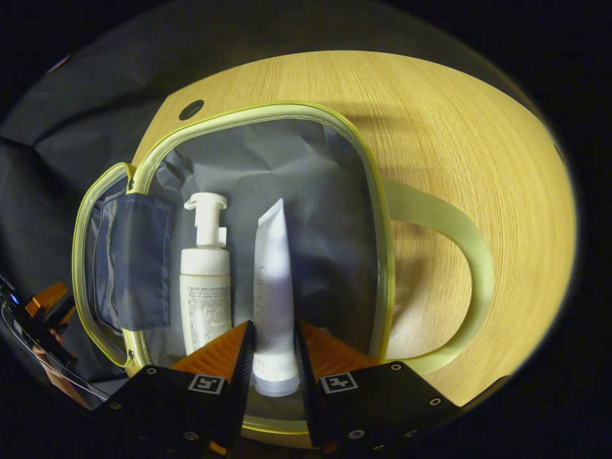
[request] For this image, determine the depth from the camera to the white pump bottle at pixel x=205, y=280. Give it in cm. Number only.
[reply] 15
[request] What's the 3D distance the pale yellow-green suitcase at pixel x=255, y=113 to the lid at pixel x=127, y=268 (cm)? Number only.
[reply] 19
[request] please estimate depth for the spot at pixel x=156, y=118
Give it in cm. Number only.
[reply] 26
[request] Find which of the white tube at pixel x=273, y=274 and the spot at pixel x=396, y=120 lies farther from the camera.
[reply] spot at pixel x=396, y=120
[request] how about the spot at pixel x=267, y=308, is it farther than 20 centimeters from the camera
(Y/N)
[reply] N
